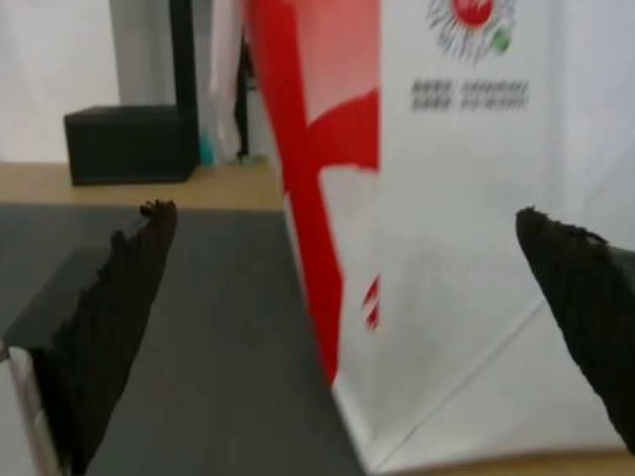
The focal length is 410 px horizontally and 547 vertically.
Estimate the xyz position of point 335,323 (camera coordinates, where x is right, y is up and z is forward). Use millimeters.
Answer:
(10, -39, 249)

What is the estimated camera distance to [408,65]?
7.84 inches

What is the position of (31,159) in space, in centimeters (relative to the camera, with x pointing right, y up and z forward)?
(-63.3, 13.1, 87.2)

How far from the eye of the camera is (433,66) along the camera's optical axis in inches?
7.84

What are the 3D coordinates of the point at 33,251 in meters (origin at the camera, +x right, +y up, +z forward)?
(-0.353, -0.013, 0.493)

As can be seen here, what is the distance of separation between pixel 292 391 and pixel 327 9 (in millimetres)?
200

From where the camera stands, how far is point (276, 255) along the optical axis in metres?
0.48

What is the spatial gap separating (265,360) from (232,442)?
0.07 m

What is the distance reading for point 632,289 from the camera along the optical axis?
0.273 ft

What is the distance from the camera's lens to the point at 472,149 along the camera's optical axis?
205 millimetres

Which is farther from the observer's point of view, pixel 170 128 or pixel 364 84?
pixel 170 128

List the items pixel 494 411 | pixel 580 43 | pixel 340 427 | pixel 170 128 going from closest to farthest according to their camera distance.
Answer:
1. pixel 580 43
2. pixel 494 411
3. pixel 340 427
4. pixel 170 128

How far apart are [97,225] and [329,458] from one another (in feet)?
1.50

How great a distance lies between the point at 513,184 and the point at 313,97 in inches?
4.36

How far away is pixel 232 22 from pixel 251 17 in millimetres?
14

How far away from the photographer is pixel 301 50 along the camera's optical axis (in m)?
0.23

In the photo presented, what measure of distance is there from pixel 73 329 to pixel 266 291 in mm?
342

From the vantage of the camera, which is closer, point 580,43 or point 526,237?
point 526,237

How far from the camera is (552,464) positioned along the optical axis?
254 mm

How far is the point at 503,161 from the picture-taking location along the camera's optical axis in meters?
0.21

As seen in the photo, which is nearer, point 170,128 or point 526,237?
point 526,237

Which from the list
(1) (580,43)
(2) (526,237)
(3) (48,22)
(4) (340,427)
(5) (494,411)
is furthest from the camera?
(3) (48,22)

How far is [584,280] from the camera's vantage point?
0.10 metres
